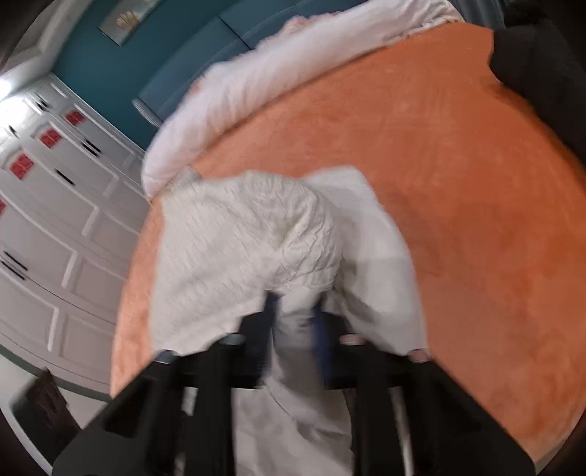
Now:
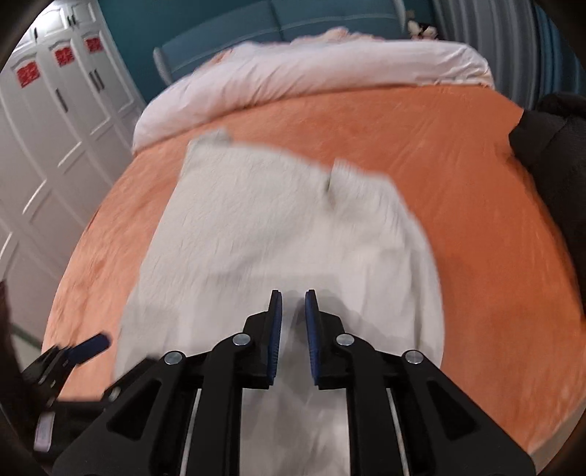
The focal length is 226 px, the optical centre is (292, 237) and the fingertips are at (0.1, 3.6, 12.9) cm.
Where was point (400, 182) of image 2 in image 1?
[389, 156]
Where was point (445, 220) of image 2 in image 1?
[444, 180]
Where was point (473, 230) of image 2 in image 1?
[475, 185]
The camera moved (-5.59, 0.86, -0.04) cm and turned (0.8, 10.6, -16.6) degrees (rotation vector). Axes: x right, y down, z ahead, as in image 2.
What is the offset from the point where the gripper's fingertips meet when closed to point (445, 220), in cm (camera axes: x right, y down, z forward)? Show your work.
In image 1: (444, 180)
Lens distortion: too large to triangulate
Depth ≈ 23.2 cm
Right of the camera ≈ 19.0 cm
Down from the camera ≈ -2.1 cm
Offset = (right, down, depth) - fingertips = (19.0, -2.1, 23.2) - (0.1, 3.6, 12.9) = (18.9, -5.7, 10.3) cm
If I closed now, would that point be between the fingertips? no
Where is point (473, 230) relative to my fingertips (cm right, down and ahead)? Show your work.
In image 1: (475, 185)
Lens distortion: too large to triangulate
Depth ≈ 20.9 cm
Right of the camera ≈ 22.0 cm
Down from the camera ≈ -0.8 cm
Offset = (right, down, depth) - fingertips = (22.0, -0.8, 20.9) - (0.1, 3.6, 12.9) = (21.9, -4.4, 8.0) cm
If I closed now, would that point be between the fingertips? no
